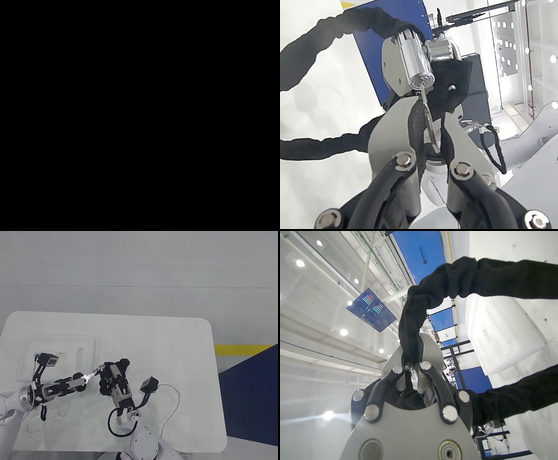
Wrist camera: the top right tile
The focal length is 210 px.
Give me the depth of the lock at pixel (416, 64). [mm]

140 millimetres

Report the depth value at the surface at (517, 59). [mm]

6718 millimetres

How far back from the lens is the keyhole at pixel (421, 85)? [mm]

143 millimetres

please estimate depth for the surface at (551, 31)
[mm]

5646 millimetres

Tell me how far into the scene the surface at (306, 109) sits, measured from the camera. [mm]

343 millimetres

